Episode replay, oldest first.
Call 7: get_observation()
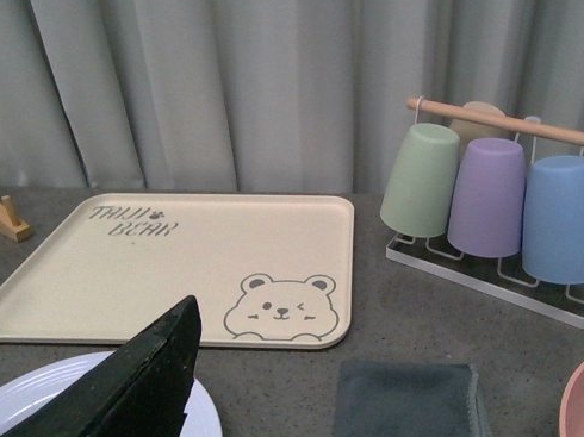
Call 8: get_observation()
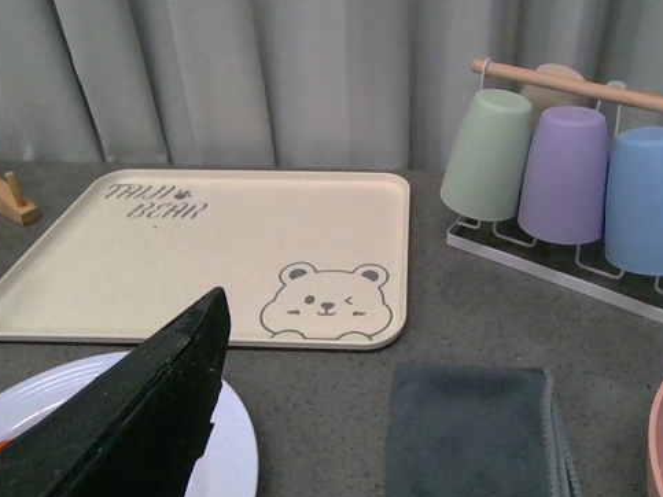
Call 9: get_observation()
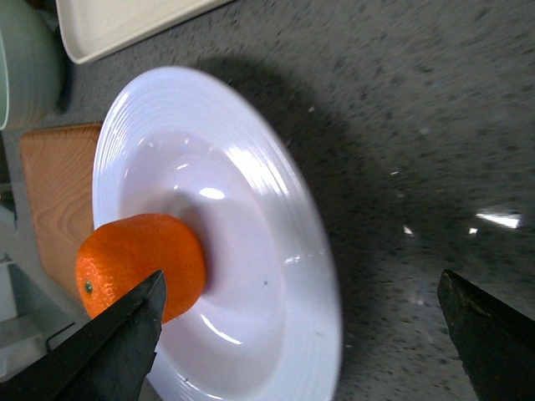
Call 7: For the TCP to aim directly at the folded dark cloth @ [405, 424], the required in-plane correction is 4 centimetres to the right and 27 centimetres down.
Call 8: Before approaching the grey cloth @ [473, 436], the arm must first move 4 centimetres to the right and 27 centimetres down.
